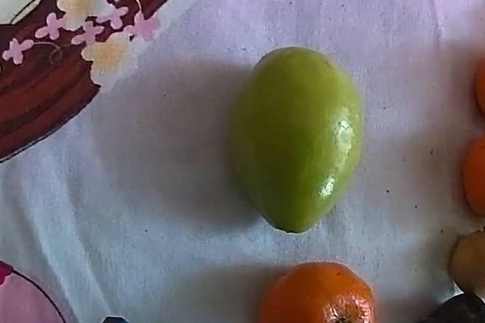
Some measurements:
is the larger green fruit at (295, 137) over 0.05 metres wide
No.
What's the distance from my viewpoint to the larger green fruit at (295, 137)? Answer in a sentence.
The camera is separated from the larger green fruit at (295, 137) by 0.119 metres.
